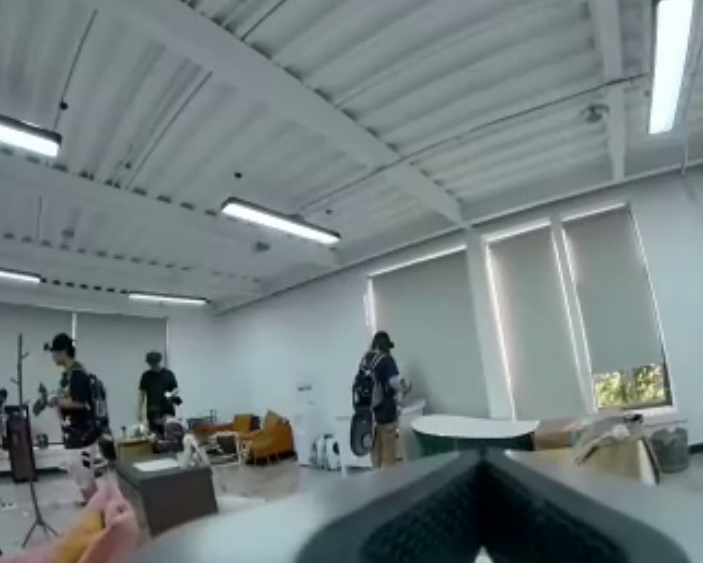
Operator: What's the range from the camera to point [671, 106]? Roughly is fine.
Robot: Somewhere near 1.2 m.
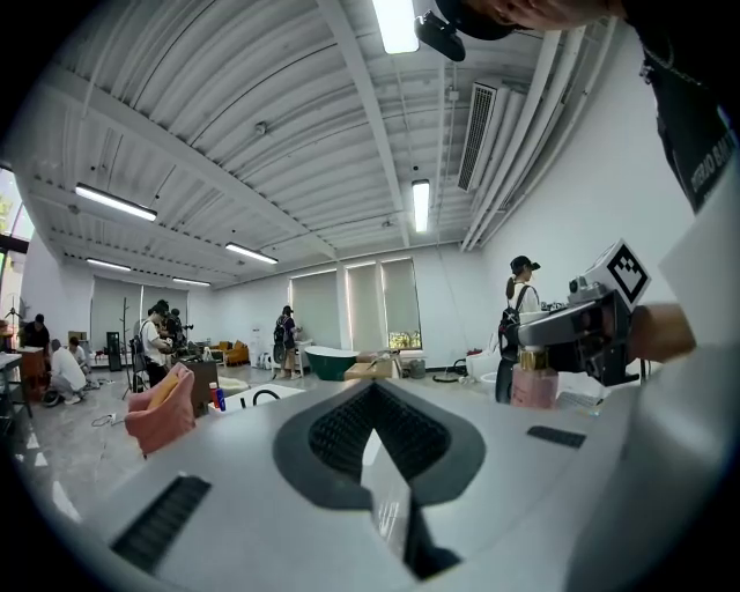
Operator: What's the range from the camera to point [481, 345]? Roughly is fine.
Robot: Somewhere near 3.3 m.
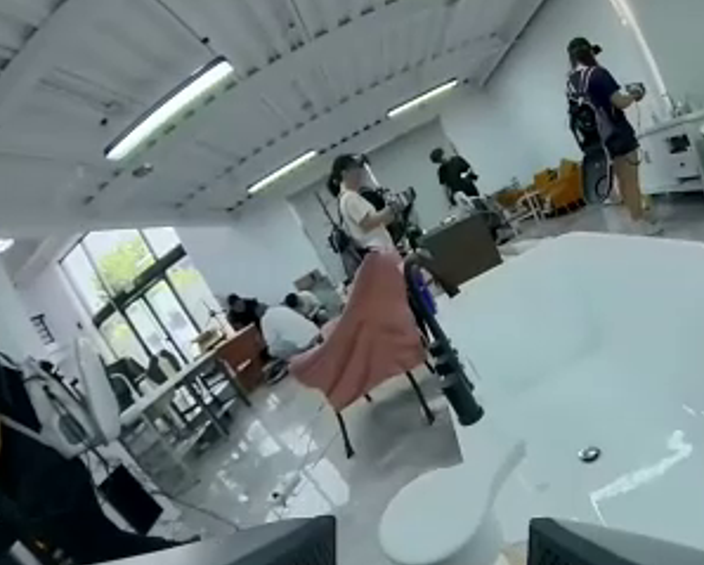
Operator: What's the range from the camera to point [270, 263]? Roughly is fine.
Robot: Somewhere near 5.5 m.
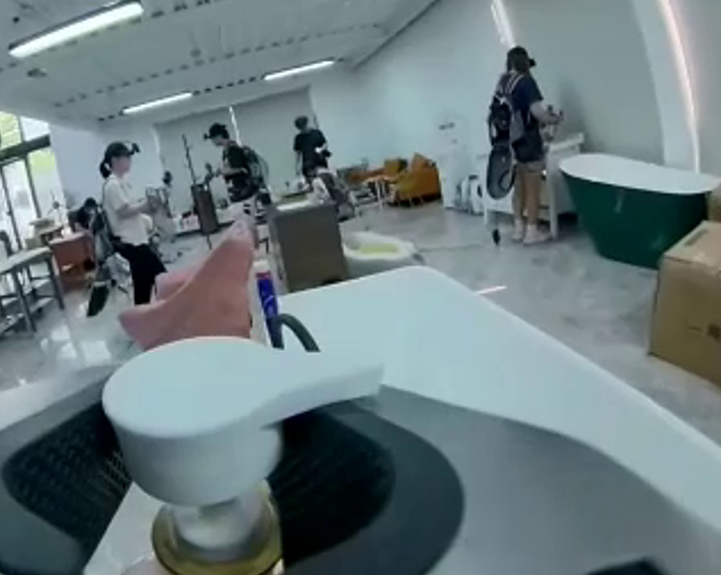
Operator: What's the range from the camera to point [380, 189]? Roughly is fine.
Robot: Somewhere near 5.6 m.
